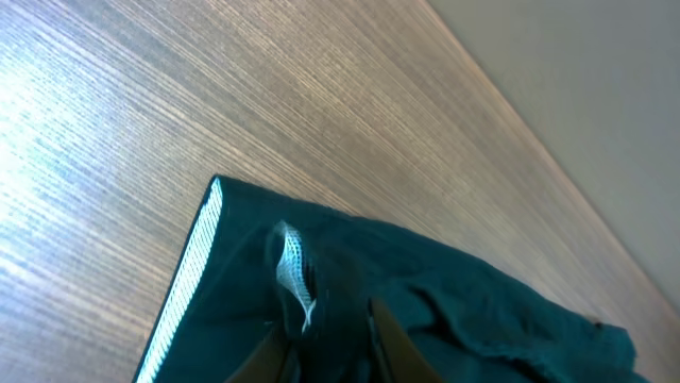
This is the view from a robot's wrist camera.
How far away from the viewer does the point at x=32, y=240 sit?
Roughly 151 mm.
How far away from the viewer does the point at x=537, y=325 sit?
Roughly 343 mm.
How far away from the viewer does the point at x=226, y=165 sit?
Roughly 205 mm.
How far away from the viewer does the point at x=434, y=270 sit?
Roughly 281 mm.
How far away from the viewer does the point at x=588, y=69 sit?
Roughly 331 mm.
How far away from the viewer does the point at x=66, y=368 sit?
Roughly 148 mm.
